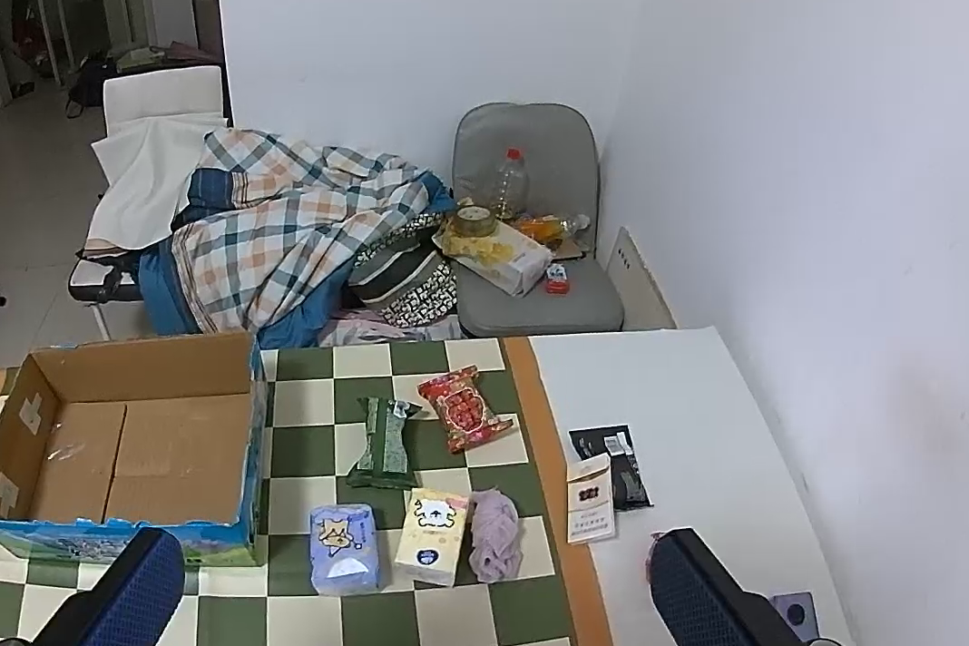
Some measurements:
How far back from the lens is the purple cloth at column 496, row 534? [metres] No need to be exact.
0.56 m.
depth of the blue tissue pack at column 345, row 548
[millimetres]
557 mm.
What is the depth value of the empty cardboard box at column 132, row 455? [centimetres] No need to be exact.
64 cm.
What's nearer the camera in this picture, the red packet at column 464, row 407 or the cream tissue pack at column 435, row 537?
The cream tissue pack.
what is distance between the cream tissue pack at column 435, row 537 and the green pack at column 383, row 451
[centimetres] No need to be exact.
12 cm.
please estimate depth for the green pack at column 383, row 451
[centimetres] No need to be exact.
63 cm.
